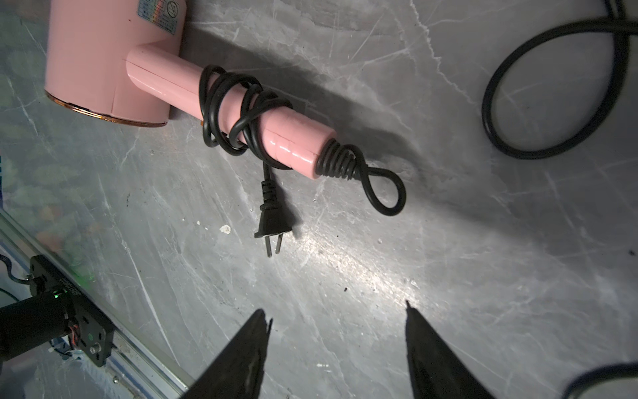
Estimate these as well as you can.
the plug at column 272, row 220 left or right of hand:
left
forward reach from the fingertips to the plug at column 272, row 220:
8.8 centimeters
